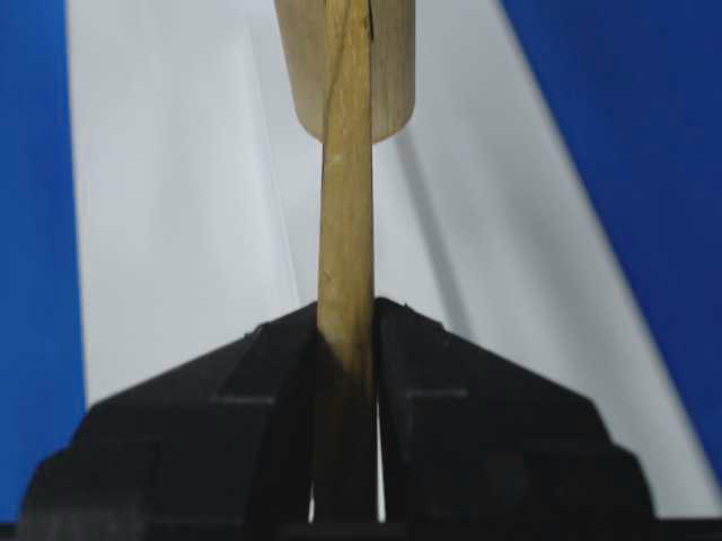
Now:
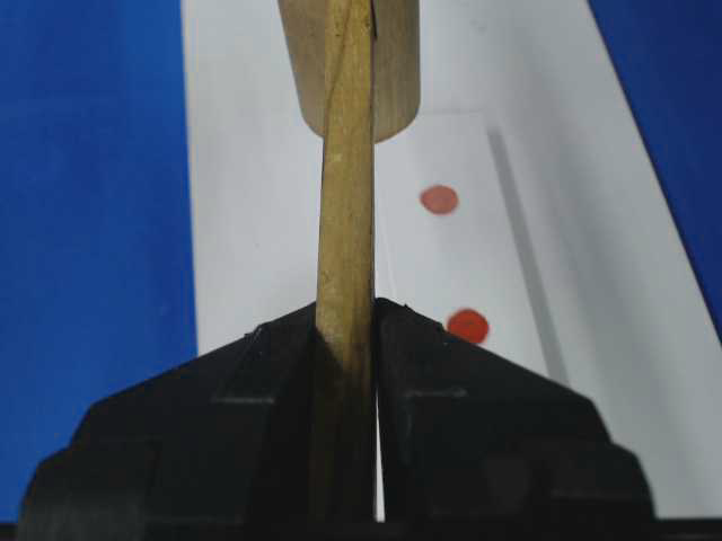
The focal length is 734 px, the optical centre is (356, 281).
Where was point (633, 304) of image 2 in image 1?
[505, 175]
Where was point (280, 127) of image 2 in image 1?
[161, 31]
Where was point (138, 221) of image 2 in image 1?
[19, 123]
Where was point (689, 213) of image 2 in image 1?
[556, 94]
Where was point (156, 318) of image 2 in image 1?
[40, 211]
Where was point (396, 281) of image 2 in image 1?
[275, 158]
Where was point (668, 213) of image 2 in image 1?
[536, 94]
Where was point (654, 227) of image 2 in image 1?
[524, 106]
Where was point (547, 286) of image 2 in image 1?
[424, 163]
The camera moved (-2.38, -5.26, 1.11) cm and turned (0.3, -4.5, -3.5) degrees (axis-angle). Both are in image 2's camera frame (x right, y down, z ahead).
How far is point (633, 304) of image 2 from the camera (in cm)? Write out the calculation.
Same point in image 1: (505, 175)
Lens distortion: small
With the camera's turn undone = (505, 175) rotated by (-0.3, 4.5, 3.5) degrees = (572, 188)
Shift in y = 188 - 304 = -116 px
Pixels from centre = 188 - 281 = -93 px
Depth = (focal length * move down - pixels from centre * move ahead) / shift = (734 * (-5.26) - (-93) * 1.11) / (-116) = (-3860.84 - (-103.23)) / (-116) = -3757.61 / (-116) = 32.4 cm
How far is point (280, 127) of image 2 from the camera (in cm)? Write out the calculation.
Same point in image 1: (161, 31)
Lens distortion: small
With the camera's turn undone = (161, 31) rotated by (-0.3, 4.5, 3.5) degrees = (237, 30)
Shift in y = 30 - 127 = -97 px
Pixels from centre = 30 - 281 = -251 px
Depth = (focal length * move down - pixels from centre * move ahead) / shift = (734 * (-5.26) - (-251) * 1.11) / (-97) = (-3860.84 - (-278.61)) / (-97) = -3582.23 / (-97) = 36.9 cm
